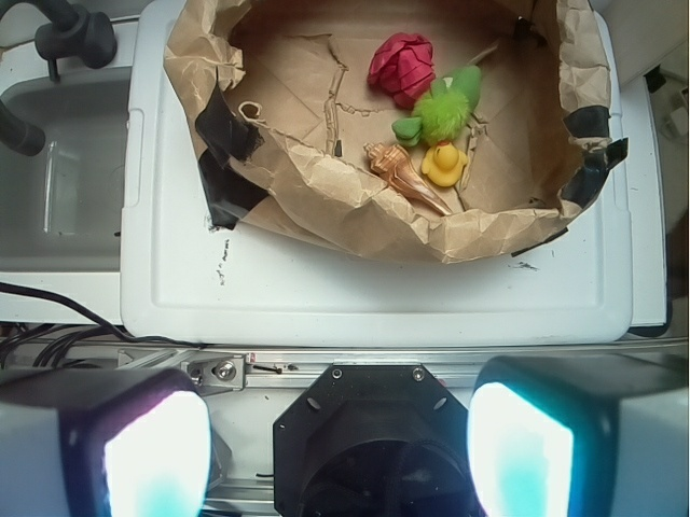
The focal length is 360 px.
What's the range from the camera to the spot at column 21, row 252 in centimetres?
30.0 cm

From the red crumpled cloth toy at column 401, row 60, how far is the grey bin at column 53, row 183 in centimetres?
31.7 cm

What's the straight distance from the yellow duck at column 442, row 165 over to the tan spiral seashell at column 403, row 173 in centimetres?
3.0 cm

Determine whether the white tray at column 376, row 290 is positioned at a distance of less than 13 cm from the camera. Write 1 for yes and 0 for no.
0

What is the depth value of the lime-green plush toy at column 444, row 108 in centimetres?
25.1 cm

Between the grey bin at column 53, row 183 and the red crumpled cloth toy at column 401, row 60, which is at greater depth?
The grey bin

